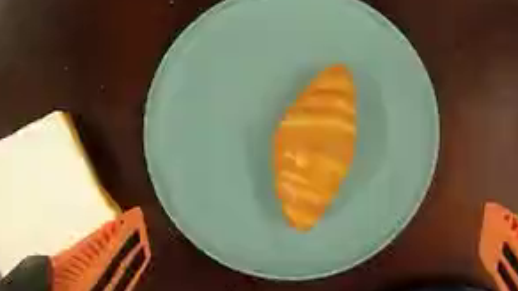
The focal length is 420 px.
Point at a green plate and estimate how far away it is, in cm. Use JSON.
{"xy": [231, 73], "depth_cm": 37.9}
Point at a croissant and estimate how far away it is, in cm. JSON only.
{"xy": [314, 141], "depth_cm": 33.9}
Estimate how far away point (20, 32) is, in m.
0.386
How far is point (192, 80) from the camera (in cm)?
37.5
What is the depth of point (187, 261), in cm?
37.9
